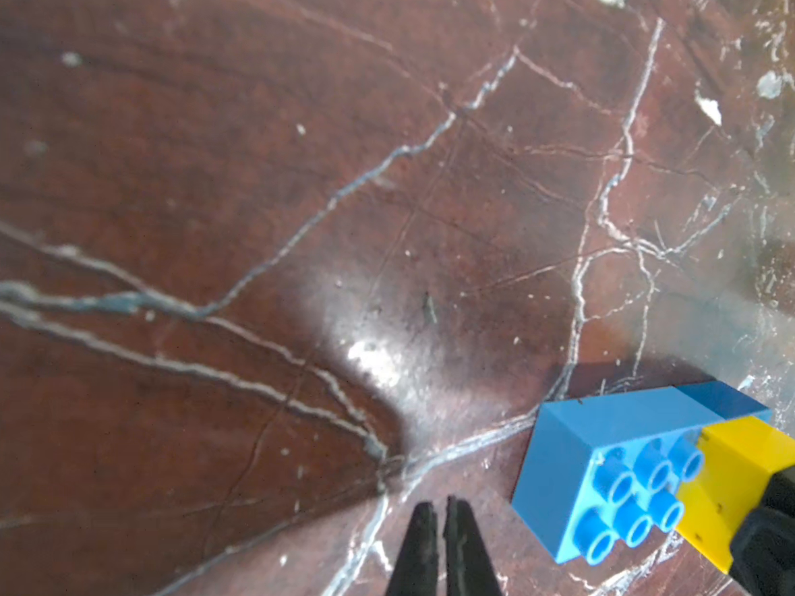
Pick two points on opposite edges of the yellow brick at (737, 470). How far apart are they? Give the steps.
True size ~ 4.5 cm
Edges: (686, 539), (770, 427)
Apparent size = sqrt((770 - 686)**2 + (539 - 427)**2) = 140 px
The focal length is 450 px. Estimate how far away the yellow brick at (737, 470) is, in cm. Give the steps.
Distance from the camera = focal length * true size / apparent size = 450 * 4.5 / 140 = 14.5 cm
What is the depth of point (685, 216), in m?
0.13
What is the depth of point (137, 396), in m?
0.07
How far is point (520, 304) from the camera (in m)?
0.11
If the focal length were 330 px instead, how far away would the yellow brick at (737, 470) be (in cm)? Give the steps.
Distance from the camera = focal length * true size / apparent size = 330 * 4.5 / 140 = 10.6 cm
